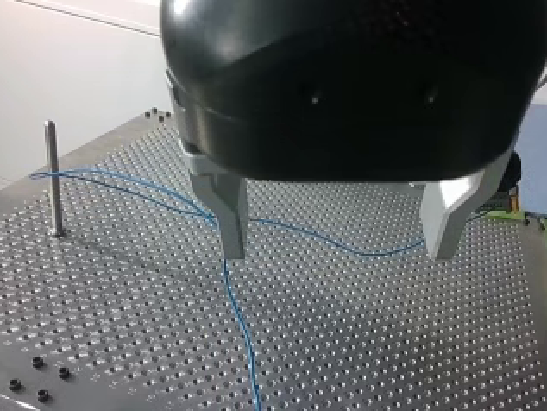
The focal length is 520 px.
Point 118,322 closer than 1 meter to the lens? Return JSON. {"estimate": true}
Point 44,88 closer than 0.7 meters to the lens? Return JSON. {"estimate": false}
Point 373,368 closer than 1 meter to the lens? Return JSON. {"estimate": true}
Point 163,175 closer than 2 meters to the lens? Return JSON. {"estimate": true}
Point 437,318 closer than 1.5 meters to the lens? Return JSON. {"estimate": true}
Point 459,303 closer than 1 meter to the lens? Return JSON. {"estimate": true}
